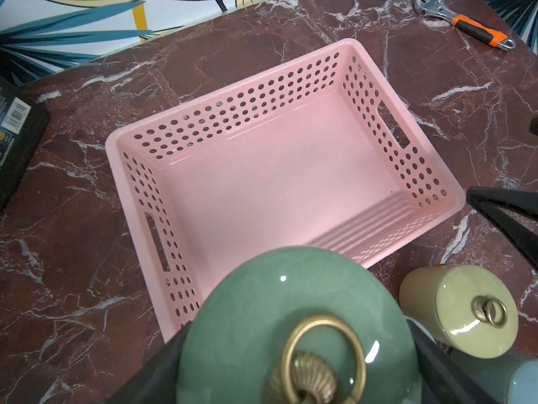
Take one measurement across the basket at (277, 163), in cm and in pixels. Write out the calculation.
True span ≈ 34.2 cm
Opposite edges: (133, 241), (419, 127)
Span in pixels = √((419 - 133)² + (241 - 127)²) = 308 px
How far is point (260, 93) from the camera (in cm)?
30.7
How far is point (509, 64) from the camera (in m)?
0.427
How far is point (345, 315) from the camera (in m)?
0.071
